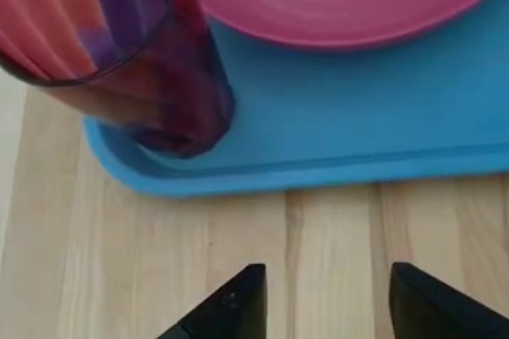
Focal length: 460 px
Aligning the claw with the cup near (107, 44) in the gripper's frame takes 110 mm to the left and 56 mm up.
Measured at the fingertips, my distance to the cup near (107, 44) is 210 mm.
